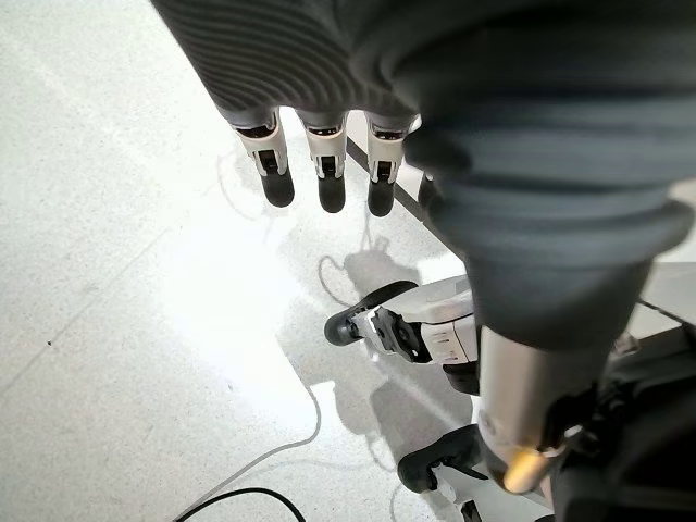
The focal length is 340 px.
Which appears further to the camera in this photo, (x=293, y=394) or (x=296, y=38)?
(x=293, y=394)

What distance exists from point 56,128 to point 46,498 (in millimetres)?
631

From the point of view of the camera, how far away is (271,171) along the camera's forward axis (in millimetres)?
155

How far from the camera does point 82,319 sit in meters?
0.583

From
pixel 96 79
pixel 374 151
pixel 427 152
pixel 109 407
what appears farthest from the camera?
pixel 96 79

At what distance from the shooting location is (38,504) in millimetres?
541

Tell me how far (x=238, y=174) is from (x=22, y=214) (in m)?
0.370

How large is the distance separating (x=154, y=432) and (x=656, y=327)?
27.13 inches

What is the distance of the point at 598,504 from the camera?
0.493 feet

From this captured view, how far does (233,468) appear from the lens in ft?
1.928

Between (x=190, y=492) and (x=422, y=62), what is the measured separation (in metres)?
0.712

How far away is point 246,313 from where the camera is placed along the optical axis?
61.9 centimetres

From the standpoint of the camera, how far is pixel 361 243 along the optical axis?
66.6 centimetres

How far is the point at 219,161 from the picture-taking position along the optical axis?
64.5 centimetres

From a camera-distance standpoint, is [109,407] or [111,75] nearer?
[109,407]

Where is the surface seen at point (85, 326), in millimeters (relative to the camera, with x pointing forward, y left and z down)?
(582, 461, 79)

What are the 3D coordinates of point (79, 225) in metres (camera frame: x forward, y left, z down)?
(0.599, 0.483, -0.096)

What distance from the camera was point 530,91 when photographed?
0.051 meters

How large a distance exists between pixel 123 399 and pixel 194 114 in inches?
20.80

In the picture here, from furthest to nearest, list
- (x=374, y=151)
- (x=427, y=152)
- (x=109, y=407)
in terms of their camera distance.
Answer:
(x=109, y=407)
(x=374, y=151)
(x=427, y=152)

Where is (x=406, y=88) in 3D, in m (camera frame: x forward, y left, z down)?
(0.061, -0.009, -0.034)

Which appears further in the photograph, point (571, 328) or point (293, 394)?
point (293, 394)

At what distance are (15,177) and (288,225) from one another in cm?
47.6
